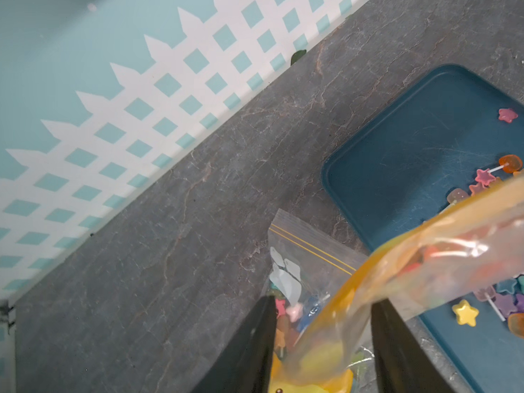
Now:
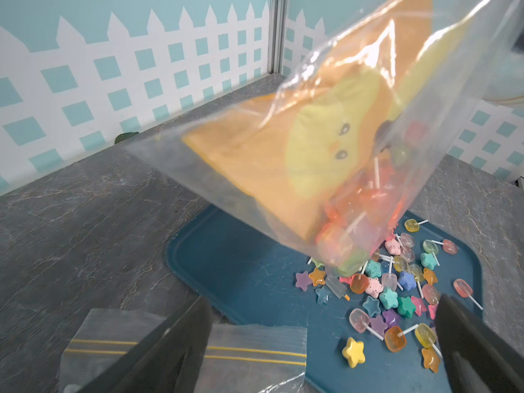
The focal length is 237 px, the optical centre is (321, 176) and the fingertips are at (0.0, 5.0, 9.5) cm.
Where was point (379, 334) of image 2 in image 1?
[500, 311]
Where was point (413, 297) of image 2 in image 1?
out of view
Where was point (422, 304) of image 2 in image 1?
out of view
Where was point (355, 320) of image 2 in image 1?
[477, 288]
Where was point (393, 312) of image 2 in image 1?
out of view
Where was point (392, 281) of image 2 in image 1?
out of view
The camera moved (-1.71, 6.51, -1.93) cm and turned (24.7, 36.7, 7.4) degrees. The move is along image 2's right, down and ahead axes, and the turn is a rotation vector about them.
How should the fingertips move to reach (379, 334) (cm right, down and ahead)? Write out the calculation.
In image 1: (500, 311)
Lens distortion: small
Corrected for the turn = (500, 311) rotated by (-24.7, -36.7, -7.4) degrees = (368, 408)
Shift in y = 408 - 334 = 74 px
Pixels from centre = 408 - 176 = 232 px
Depth = (focal length · move down - pixels from centre · move ahead) / shift = (237 · 6.51 - 232 · (-1.93)) / 74 = (1542.87 - (-447.76)) / 74 = 1990.63 / 74 = 26.9 cm
Right of the camera ≈ 6.5 cm
Down from the camera ≈ 16.7 cm
Offset = (right, down, depth) - fingertips = (6.5, 16.7, 26.9) - (0.0, 5.0, 9.5) = (6.5, 11.7, 17.4) cm
If I closed now, would that point be between the fingertips? no
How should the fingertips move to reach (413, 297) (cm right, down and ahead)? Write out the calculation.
In image 1: out of view, so can't triangulate
Depth ≈ 30.8 cm
Right of the camera ≈ 11.9 cm
Down from the camera ≈ 14.7 cm
Offset = (right, down, depth) - fingertips = (11.9, 14.7, 30.8) - (0.0, 5.0, 9.5) = (11.9, 9.7, 21.3) cm
If I closed now, would that point be between the fingertips? no
